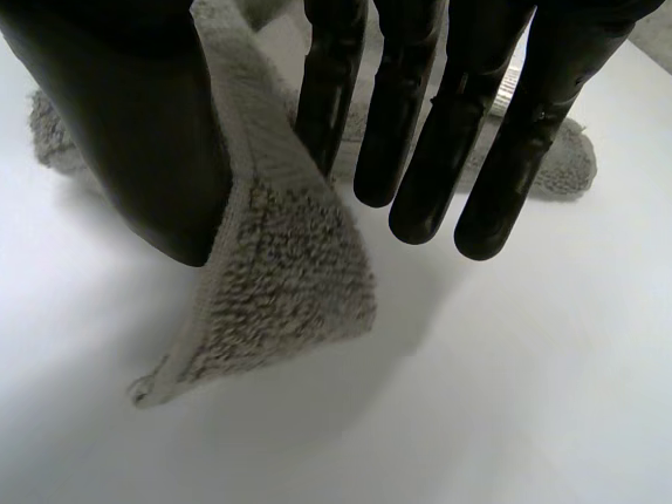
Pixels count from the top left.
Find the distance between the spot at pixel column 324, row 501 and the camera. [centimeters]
Roughly 14.0 centimeters.
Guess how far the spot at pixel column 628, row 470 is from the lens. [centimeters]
Roughly 18.2 centimeters.
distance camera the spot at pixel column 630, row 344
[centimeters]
Roughly 22.6 centimeters.
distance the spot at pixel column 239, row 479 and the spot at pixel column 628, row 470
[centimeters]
Roughly 15.4 centimeters.
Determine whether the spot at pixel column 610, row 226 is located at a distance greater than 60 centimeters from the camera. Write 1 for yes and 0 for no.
0
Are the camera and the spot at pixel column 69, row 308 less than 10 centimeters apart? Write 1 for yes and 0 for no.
0
